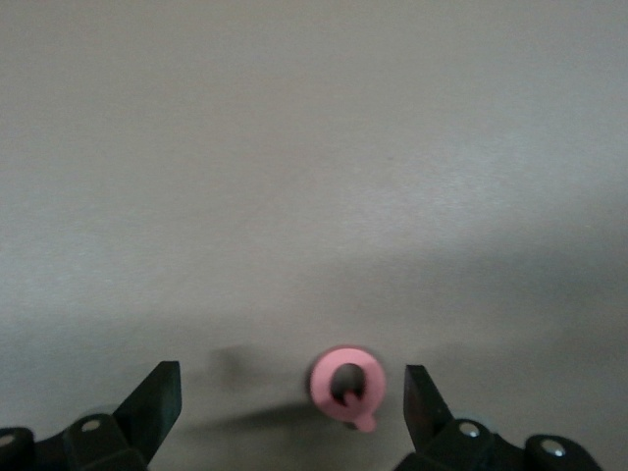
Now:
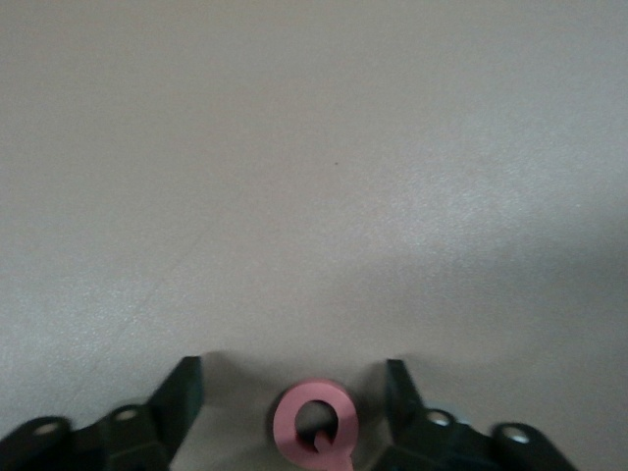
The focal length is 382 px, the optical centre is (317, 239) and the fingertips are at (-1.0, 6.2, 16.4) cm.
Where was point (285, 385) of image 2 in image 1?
[320, 350]
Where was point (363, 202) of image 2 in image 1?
[408, 197]
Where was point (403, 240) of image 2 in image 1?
[437, 235]
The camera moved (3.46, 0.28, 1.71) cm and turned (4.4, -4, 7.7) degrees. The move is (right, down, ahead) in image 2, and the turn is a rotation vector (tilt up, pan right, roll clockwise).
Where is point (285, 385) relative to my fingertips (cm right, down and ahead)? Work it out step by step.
Same point in image 1: (320, 350)
Lens distortion: small
Without the rotation = (320, 350) rotated by (-4.4, 4, -7.7) degrees = (364, 380)
Parallax in x = 364 - 285 = 79 px
Pixels from centre = 364 - 317 = 47 px
Depth = (focal length * move right - pixels from centre * move ahead) / parallax = (382 * 3.46 - 47 * 1.71) / 79 = (1321.72 - 80.37) / 79 = 1241.35 / 79 = 15.7 cm
Right of the camera = (x - centre x) * depth / focal length = (285 - 317) * 15.7 / 382 = -1.3 cm
Down from the camera = (y - centre y) * depth / focal length = (385 - 239) * 15.7 / 382 = 6.0 cm
From the fingertips = (right, down, depth) - fingertips = (-1.3, 6.0, 15.7) - (-1.0, 6.2, 16.4) = (-0.3, -0.2, -0.7) cm
Between the fingers? yes
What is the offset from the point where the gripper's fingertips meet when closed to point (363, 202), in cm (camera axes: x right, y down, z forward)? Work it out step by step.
Same point in image 1: (408, 197)
Lens distortion: small
Without the rotation = (408, 197) rotated by (-4.4, 4, -7.7) degrees = (431, 212)
Parallax in x = 431 - 363 = 68 px
Pixels from centre = 431 - 317 = 114 px
Depth = (focal length * move right - pixels from centre * move ahead) / parallax = (382 * 3.46 - 114 * 1.71) / 68 = (1321.72 - 194.94) / 68 = 1126.78 / 68 = 16.6 cm
Right of the camera = (x - centre x) * depth / focal length = (363 - 317) * 16.6 / 382 = 2.0 cm
Down from the camera = (y - centre y) * depth / focal length = (202 - 239) * 16.6 / 382 = -1.6 cm
From the fingertips = (right, down, depth) - fingertips = (2.0, -1.6, 16.6) - (-1.0, 6.2, 16.4) = (3.0, -7.8, 0.2) cm
Between the fingers? no
